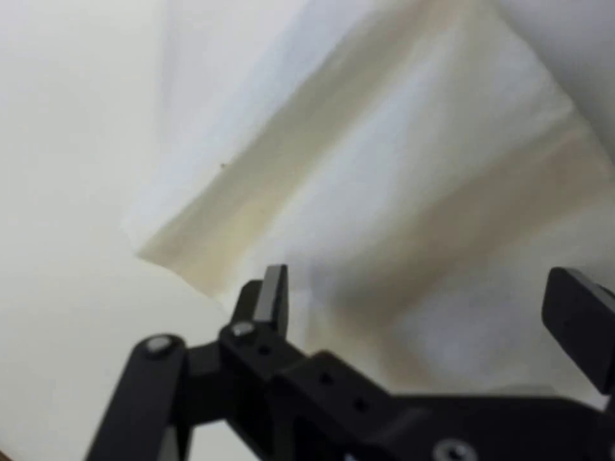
In camera coordinates, the surface at (184, 82) has a depth of 186 mm.
In this photo, of the surface at (120, 49) and the surface at (337, 53), the more distant one is the surface at (120, 49).
Given the surface at (506, 29) and the surface at (546, 379), the farther one from the lens is the surface at (546, 379).
Seen from the camera, the surface at (437, 153) lies at a depth of 156 mm.
